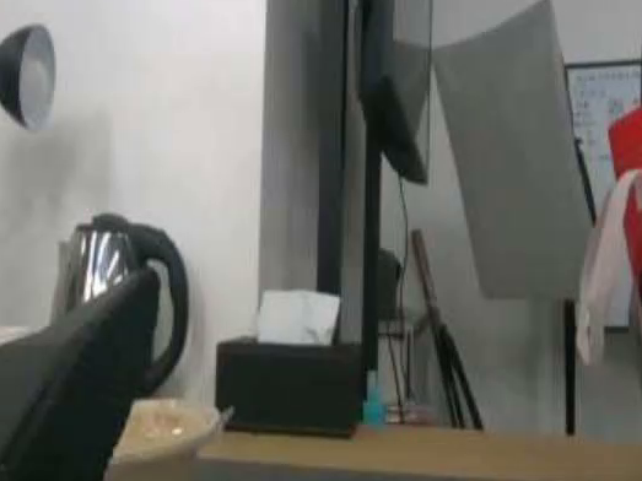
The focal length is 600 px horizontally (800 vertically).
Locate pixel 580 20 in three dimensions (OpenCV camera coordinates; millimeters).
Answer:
(1250, -794, 2811)

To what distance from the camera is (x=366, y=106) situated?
957mm

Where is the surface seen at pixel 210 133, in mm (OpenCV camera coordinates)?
(-180, -134, 1012)

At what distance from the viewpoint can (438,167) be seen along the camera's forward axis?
3.18 meters

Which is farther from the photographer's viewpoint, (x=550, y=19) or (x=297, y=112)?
(x=550, y=19)

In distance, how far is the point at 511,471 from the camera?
706 millimetres

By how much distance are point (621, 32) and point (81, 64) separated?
2546 millimetres

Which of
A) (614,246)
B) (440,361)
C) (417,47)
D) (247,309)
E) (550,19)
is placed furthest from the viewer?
(440,361)

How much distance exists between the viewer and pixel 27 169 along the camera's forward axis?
1093 millimetres

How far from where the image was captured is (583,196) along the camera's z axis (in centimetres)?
162.5

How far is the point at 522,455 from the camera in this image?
770mm

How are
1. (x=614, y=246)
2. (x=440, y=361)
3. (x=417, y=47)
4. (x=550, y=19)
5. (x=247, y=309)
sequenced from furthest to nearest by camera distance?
(x=440, y=361) > (x=550, y=19) > (x=417, y=47) > (x=247, y=309) > (x=614, y=246)

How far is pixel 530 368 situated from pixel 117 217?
2.69 meters

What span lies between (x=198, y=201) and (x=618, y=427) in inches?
102.46

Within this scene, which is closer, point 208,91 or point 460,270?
point 208,91

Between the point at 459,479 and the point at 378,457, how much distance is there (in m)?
0.12

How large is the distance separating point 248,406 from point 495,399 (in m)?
2.61

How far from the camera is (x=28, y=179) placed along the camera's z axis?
1.09 meters

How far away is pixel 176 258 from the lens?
0.95 m

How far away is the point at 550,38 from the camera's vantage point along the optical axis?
154.1 cm

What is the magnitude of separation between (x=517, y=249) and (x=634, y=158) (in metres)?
1.50

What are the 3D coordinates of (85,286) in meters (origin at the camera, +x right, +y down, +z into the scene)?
(-0.342, 0.050, 0.906)

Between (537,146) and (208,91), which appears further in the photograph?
(537,146)
